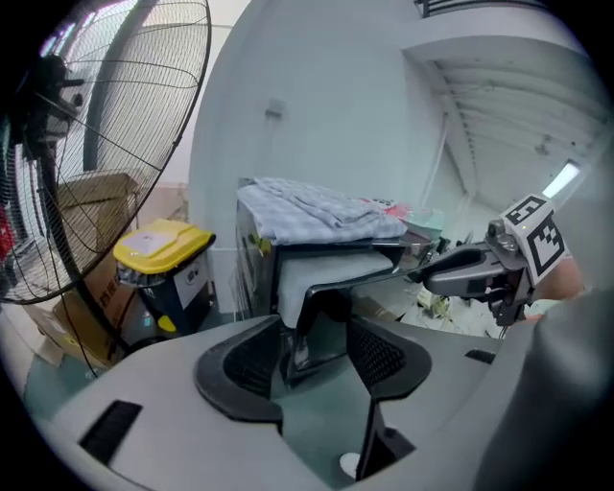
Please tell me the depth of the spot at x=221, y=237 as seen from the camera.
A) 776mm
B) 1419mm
A)
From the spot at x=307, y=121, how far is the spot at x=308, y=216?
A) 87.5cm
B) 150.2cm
A)
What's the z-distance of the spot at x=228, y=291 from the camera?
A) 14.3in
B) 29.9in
B)
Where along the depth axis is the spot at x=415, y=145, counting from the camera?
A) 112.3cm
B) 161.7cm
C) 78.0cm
A)
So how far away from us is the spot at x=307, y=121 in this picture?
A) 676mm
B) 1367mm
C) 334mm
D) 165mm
A)
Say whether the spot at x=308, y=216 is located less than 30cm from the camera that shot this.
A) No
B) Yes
B)
